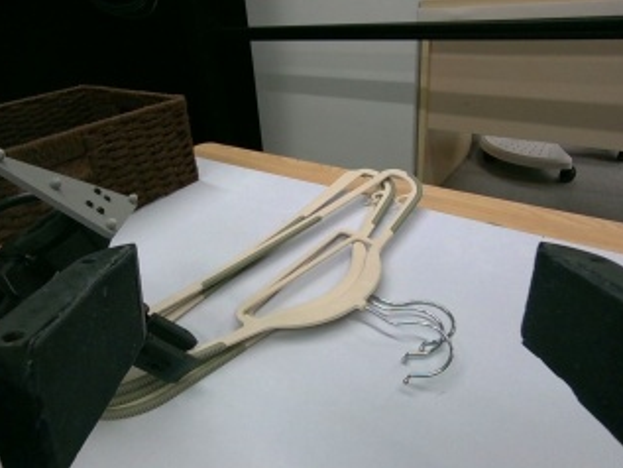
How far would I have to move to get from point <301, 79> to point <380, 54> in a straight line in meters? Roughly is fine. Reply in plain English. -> The segment joining point <301, 79> and point <380, 54> has a length of 0.3m.
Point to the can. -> I can't spot any can.
